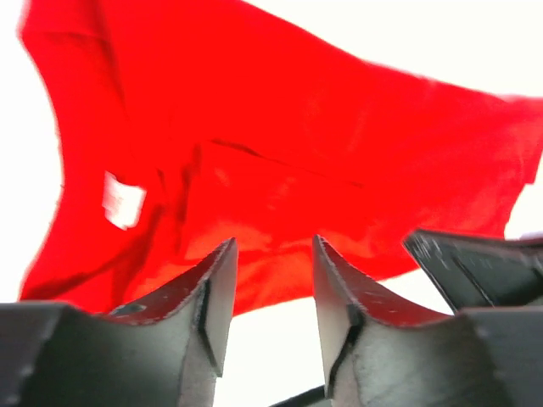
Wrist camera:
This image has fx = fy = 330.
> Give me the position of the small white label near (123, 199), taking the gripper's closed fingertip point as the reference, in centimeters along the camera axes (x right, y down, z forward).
(-9.3, -2.2, 5.6)
